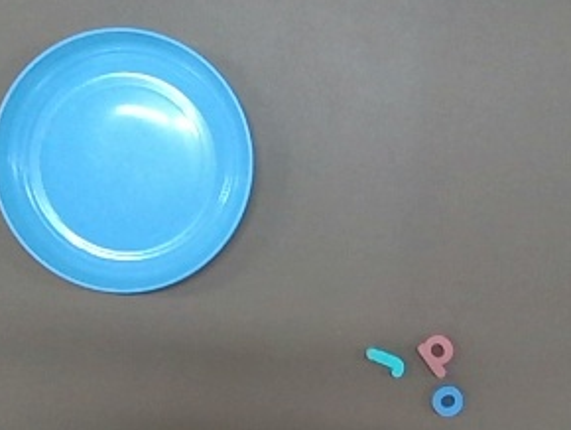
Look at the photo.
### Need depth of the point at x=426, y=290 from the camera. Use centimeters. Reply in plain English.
The depth is 61.2 centimetres.

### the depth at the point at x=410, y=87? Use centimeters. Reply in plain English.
Roughly 60.5 centimetres.

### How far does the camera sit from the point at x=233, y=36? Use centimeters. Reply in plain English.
Around 60.1 centimetres.

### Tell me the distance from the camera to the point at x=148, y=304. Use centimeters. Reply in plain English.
Somewhere near 60.8 centimetres.

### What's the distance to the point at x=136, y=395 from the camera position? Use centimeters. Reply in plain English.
The point at x=136, y=395 sits about 61.1 centimetres away.

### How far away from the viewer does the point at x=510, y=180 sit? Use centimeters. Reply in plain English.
About 61.0 centimetres from the camera.

